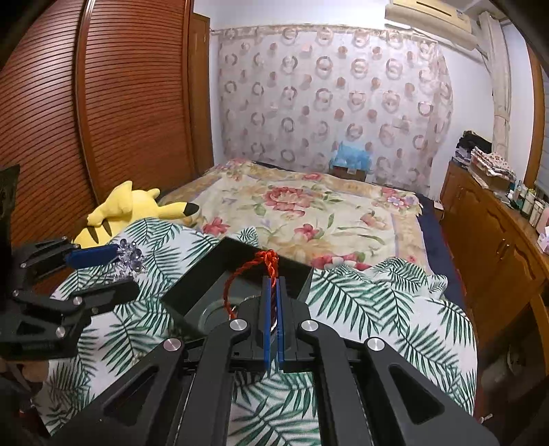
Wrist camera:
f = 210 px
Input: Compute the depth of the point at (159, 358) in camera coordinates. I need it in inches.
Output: 2
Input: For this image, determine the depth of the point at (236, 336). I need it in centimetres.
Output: 7
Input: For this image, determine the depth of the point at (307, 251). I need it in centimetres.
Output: 74
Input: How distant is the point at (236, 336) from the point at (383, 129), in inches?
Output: 81
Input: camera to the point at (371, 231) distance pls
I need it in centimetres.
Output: 87
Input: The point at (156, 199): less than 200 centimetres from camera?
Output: Yes
